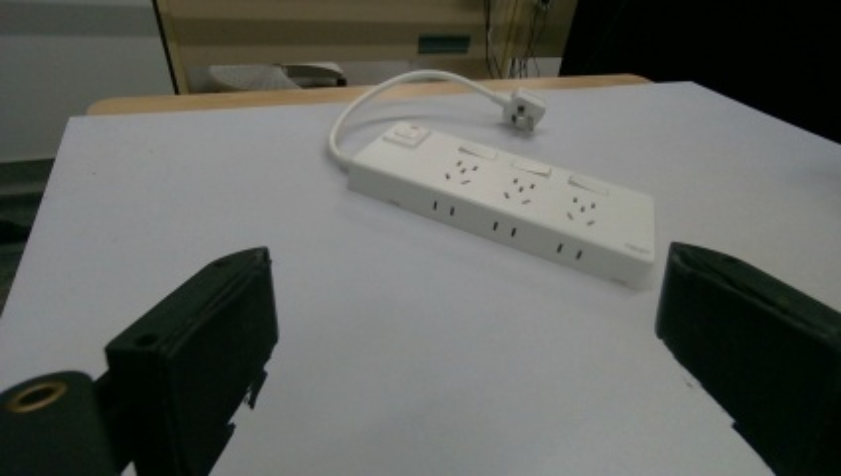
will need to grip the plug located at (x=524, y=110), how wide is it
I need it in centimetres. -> About 3.6 centimetres.
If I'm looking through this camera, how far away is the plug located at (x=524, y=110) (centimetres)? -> I'd say 42.5 centimetres.
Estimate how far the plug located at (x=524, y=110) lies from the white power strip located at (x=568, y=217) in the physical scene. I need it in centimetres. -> That's roughly 17.9 centimetres.
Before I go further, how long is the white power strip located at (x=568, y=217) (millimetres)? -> That's around 210 millimetres.
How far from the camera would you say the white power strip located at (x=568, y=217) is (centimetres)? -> It's roughly 28.6 centimetres from the lens.
